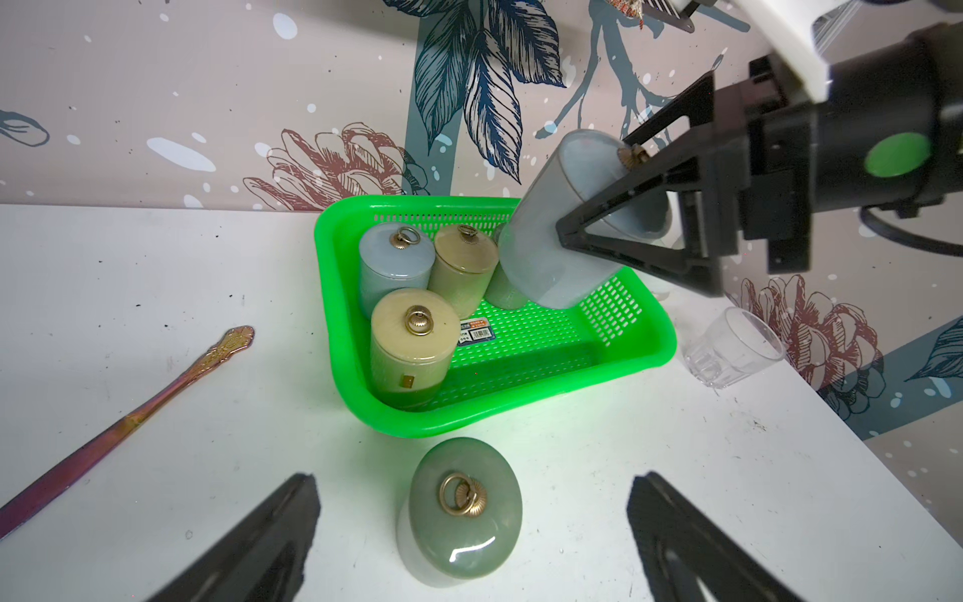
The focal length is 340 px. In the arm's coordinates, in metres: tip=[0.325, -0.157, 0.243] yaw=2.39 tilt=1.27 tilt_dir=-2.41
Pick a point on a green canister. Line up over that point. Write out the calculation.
Green canister: pixel (459, 519)
Spot straight below the gripper: (388, 593)
Offset right in the picture ≈ 0.030 m
Offset up in the picture ≈ 0.025 m
Picture right, in the arm's axes = (cos(yaw), sin(yaw)) = (cos(2.39), sin(2.39)) = (-0.731, 0.683)
Picture up, in the arm's axes = (-sin(yaw), cos(yaw)) = (-0.683, -0.731)
Move = offset right × picture right + offset up × picture up = 0.030 × (-0.731, 0.683) + 0.025 × (-0.683, -0.731) = (-0.039, 0.002) m
New position = tip + move = (0.325, -0.157) + (-0.039, 0.002) = (0.286, -0.155) m
Length of the move = √((-0.039)² + 0.002²) = 0.039 m
Lined up to begin with (within 0.02 m)? 0.039 ≥ 0.02, so no
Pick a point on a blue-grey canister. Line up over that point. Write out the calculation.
Blue-grey canister: pixel (396, 249)
Spot straight below the gripper: (388, 593)
Offset right in the picture ≈ -0.046 m, ignoring height (the point only appears right of the landing spot because of the viewpoint)
Offset up in the picture ≈ 0.246 m
Picture right, in the arm's axes = (cos(yaw), sin(yaw)) = (cos(2.39), sin(2.39)) = (-0.731, 0.683)
Picture up, in the arm's axes = (-sin(yaw), cos(yaw)) = (-0.683, -0.731)
Move = offset right × picture right + offset up × picture up = -0.046 × (-0.731, 0.683) + 0.246 × (-0.683, -0.731) = (-0.134, -0.211) m
New position = tip + move = (0.325, -0.157) + (-0.134, -0.211) = (0.191, -0.368) m
Length of the move = √((-0.134)² + (-0.211)²) = 0.250 m
Lined up to begin with (within 0.02 m)? 0.250 ≥ 0.02, so no
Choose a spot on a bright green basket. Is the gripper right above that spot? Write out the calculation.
Bright green basket: pixel (553, 352)
Spot straight below the gripper: (388, 593)
Offset right in the picture ≈ 0.173 m
Offset up in the picture ≈ 0.234 m
Picture right, in the arm's axes = (cos(yaw), sin(yaw)) = (cos(2.39), sin(2.39)) = (-0.731, 0.683)
Picture up, in the arm's axes = (-sin(yaw), cos(yaw)) = (-0.683, -0.731)
Move = offset right × picture right + offset up × picture up = 0.173 × (-0.731, 0.683) + 0.234 × (-0.683, -0.731) = (-0.286, -0.053) m
New position = tip + move = (0.325, -0.157) + (-0.286, -0.053) = (0.039, -0.210) m
Length of the move = √((-0.286)² + (-0.053)²) = 0.291 m
Lined up (within 0.02 m)? 0.291 ≥ 0.02, so no
